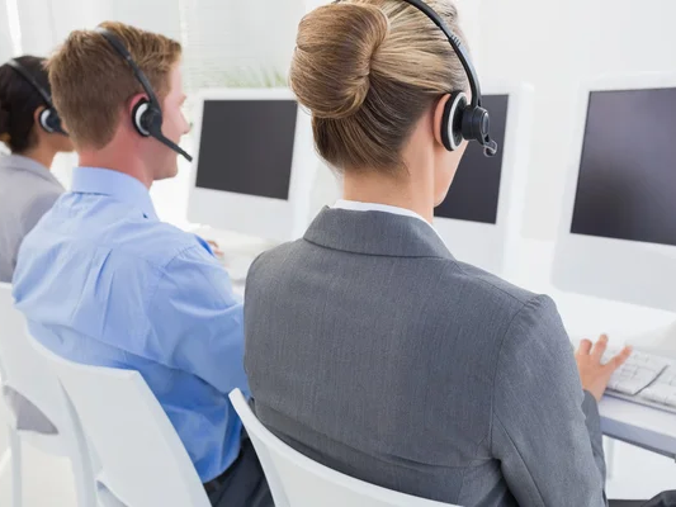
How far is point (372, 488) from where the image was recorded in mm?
556

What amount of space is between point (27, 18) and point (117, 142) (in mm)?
1601

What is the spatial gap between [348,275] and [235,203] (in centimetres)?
137

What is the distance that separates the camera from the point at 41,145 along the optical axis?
5.84ft

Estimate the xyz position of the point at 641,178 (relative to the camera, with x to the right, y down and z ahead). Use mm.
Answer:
(576, -143, 1208)

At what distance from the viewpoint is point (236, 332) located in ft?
3.41

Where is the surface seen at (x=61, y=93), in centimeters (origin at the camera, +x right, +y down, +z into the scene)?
(-53, -31, 121)

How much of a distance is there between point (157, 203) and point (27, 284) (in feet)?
6.00

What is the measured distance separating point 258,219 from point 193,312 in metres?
0.94

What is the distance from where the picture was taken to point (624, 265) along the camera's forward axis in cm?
124

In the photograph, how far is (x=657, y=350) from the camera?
1.20m

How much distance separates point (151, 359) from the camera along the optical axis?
1.03 meters

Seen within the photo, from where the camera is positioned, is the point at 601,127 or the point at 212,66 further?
the point at 212,66

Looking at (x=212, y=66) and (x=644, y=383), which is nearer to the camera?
(x=644, y=383)

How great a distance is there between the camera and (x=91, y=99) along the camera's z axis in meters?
1.21

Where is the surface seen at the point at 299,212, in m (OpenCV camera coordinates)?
(-0.11, -0.12, 1.84)

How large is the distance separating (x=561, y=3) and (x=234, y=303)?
1869 millimetres

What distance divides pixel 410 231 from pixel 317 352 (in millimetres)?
163

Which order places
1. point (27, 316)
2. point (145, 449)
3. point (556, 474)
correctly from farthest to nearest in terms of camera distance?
point (27, 316)
point (145, 449)
point (556, 474)

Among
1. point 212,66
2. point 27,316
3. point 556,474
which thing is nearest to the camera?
point 556,474

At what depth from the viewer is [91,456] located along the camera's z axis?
1275 mm

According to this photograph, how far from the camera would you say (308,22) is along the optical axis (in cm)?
74

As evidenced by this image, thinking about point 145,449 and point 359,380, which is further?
point 145,449
